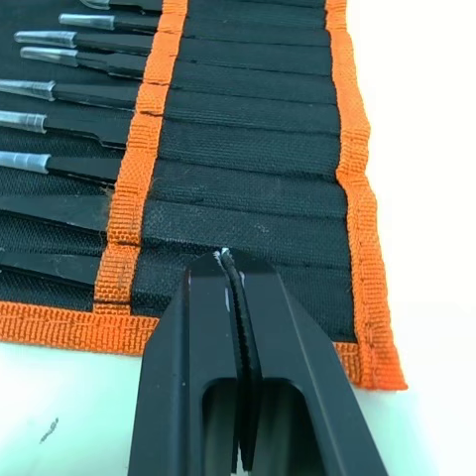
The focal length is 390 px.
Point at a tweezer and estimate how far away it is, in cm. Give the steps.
Position in the image: (109, 42)
Endpoints: (14, 38), (150, 45)
Size in the image = √((150 − 14)² + (45 − 38)²) = 136 px
Actual size ≈ 5.4 cm
Distance = focal length × actual size / size in the image = 390 × 5.4 / 136 = 15.5 cm
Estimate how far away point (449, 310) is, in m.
0.101
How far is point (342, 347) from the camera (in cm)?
9.3
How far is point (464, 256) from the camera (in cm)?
10.9
